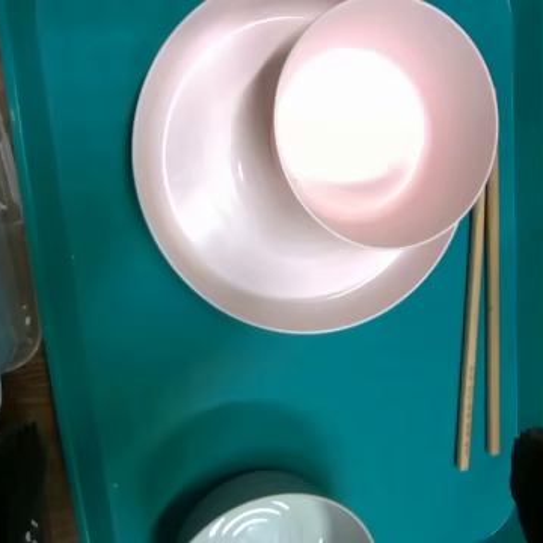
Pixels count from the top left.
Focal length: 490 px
How much approach distance remains between the fingertips and the plate at <297, 281>?
(A) 2.4 inches
(B) 1.4 inches
(C) 4.1 inches
(D) 7.0 inches
(D) 7.0 inches
Compute the lateral displacement of the plate at <297, 281> from the center of the fingertips.
Right 0.4 inches.
